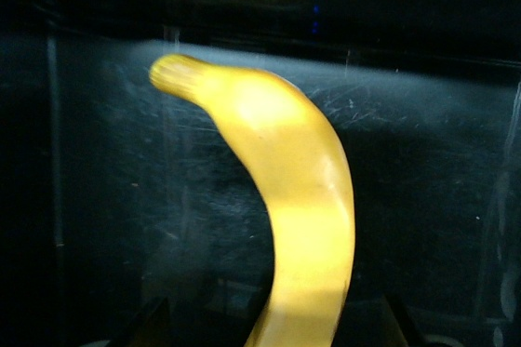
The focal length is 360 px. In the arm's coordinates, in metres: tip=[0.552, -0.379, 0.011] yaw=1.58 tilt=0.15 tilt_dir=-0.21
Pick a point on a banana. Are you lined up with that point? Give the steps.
Banana: at (286, 143)
Spot straight below the gripper: (277, 303)
Gap right in the picture ≈ 0.007 m
Gap up in the picture ≈ 0.076 m
Picture right, in the arm's axes = (cos(yaw), sin(yaw)) = (cos(1.58), sin(1.58)) = (-0.009, 1.000)
Picture up, in the arm's axes = (-sin(yaw), cos(yaw)) = (-1.000, -0.009)
Move = gap right × picture right + gap up × picture up = 0.007 × (-0.009, 1.000) + 0.076 × (-1.000, -0.009) = (-0.076, 0.006) m
Target = tip + move = (0.552, -0.379) + (-0.076, 0.006) = (0.476, -0.373) m
Length of the move = √((-0.076)² + 0.006²) = 0.076 m
Lined up (within 0.02 m)? 0.076 ≥ 0.02, so no
